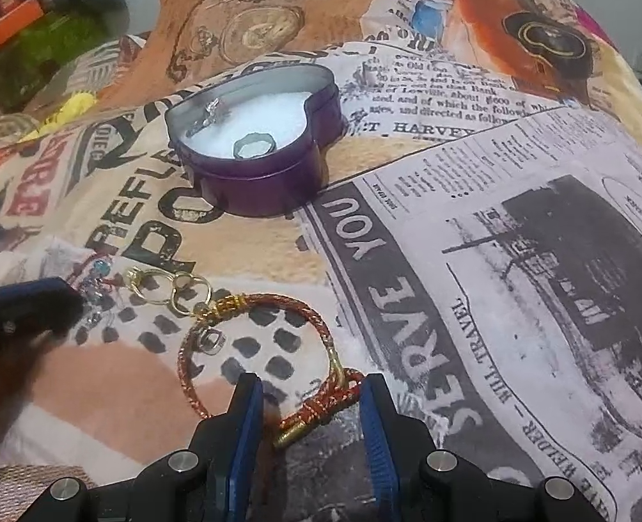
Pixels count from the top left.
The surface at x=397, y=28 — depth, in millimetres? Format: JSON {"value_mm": 399}
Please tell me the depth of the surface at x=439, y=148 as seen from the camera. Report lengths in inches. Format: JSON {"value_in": 8}
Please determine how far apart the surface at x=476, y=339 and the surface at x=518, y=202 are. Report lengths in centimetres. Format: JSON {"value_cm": 8}
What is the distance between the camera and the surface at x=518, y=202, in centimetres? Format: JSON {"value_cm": 17}
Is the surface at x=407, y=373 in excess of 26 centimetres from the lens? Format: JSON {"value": false}
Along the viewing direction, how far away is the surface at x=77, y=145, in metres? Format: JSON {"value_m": 0.28}
